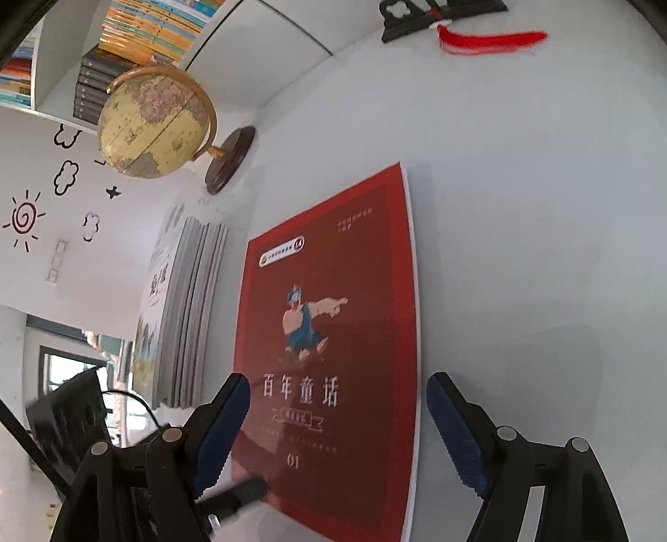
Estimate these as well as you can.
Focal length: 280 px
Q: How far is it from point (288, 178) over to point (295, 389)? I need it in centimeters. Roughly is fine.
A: 19
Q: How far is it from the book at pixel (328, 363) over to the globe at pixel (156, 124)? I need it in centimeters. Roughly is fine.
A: 36
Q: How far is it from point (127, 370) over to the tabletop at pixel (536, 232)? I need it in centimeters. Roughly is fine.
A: 194
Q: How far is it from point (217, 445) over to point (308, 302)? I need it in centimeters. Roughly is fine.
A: 12
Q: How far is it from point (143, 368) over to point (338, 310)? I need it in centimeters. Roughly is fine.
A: 29
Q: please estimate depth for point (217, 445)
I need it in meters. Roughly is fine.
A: 0.07
